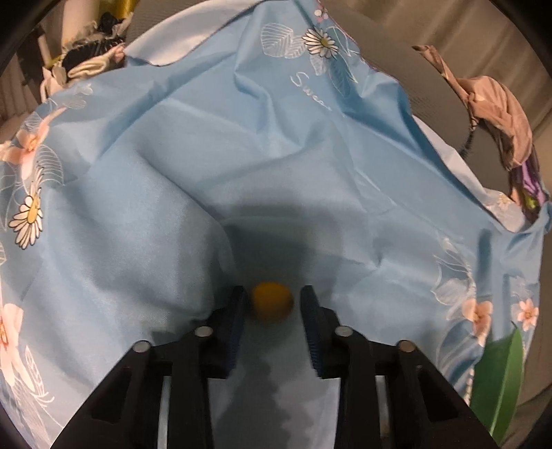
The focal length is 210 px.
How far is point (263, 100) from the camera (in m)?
0.200
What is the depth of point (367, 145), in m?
0.267
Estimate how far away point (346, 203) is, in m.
0.154
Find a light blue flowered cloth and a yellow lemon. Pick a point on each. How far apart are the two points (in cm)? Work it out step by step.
Light blue flowered cloth: pixel (246, 152), depth ≈ 17.6 cm
Yellow lemon: pixel (271, 298), depth ≈ 11.4 cm
Gap in the image plane ≈ 11.1 cm
Depth gap = 17.6 − 11.4 = 6.2 cm
Distance = √(gap in the image plane² + depth gap²) = √(11.1² + 6.2²) = 12.7 cm
